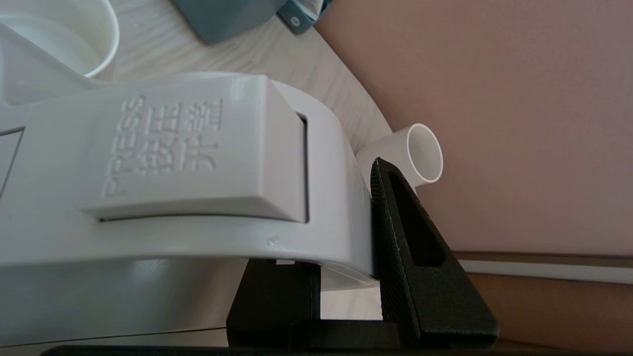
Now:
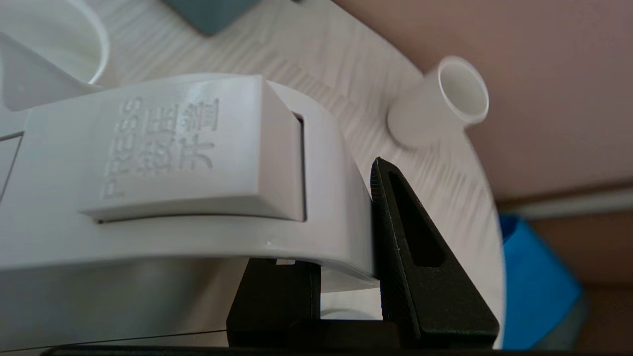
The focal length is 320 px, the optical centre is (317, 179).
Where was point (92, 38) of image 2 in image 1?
[103, 25]
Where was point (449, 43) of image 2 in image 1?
[417, 106]
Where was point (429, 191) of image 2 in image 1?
hidden
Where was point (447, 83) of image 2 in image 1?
[412, 145]
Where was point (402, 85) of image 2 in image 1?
[371, 133]
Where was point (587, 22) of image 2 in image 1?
[525, 122]
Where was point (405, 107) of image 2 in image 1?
[372, 155]
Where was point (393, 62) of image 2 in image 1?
[367, 110]
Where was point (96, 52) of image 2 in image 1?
[102, 39]
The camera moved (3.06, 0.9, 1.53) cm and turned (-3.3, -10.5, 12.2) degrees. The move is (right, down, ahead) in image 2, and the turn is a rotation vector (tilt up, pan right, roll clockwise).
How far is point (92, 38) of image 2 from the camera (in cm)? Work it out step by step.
Match in image 1: (103, 25)
Lens distortion: small
Corrected for the turn = (103, 25) rotated by (3.3, 10.5, -12.2) degrees = (149, 59)
Shift in x = 149 - 92 = 57 px
Pixels from centre = 149 - 317 = -168 px
Depth = (focal length · move right - pixels from centre · move ahead) / shift = (320 · 3.06 - (-168) · 1.53) / 57 = (979.2 - (-257.04)) / 57 = 1236.24 / 57 = 21.7 cm
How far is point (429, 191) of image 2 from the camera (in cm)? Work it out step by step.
Match in image 1: hidden, so can't triangulate
Estimated depth ≈ 42.0 cm
